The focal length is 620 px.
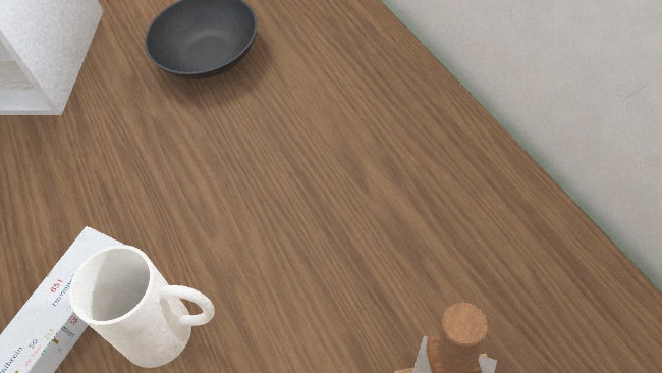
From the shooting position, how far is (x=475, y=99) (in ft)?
2.383

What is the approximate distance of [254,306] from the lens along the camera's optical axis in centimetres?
61.3

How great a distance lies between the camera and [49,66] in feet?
2.455

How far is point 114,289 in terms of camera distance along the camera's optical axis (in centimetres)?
57.7

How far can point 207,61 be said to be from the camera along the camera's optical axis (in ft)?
2.618

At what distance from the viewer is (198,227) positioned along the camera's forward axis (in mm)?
668

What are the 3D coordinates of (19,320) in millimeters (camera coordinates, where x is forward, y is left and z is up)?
(589, 297, -128)

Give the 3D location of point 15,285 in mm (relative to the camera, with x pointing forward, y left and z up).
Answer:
(651, 333, -105)

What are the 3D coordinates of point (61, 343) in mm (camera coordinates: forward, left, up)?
(590, 257, -150)

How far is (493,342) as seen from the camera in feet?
1.878

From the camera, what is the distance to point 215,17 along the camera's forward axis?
0.826 metres

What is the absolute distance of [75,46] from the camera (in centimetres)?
80.8
